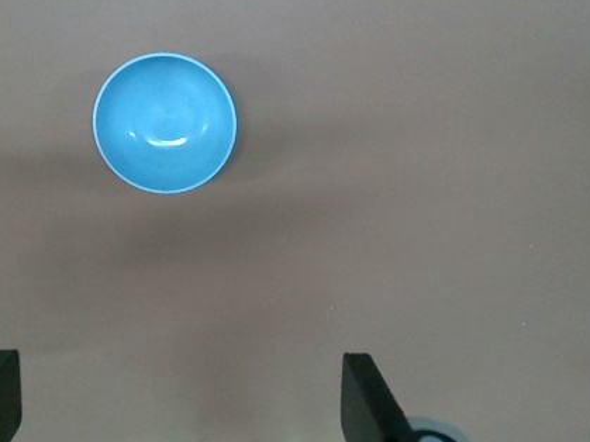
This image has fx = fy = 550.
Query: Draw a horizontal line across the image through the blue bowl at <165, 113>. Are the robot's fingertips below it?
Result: Yes.
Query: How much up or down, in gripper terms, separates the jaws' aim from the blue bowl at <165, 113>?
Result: Up: 2.9in.
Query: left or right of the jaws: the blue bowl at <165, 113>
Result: Left.
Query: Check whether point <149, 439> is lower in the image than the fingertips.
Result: Yes.
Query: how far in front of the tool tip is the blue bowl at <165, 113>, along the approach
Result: 15.4in.
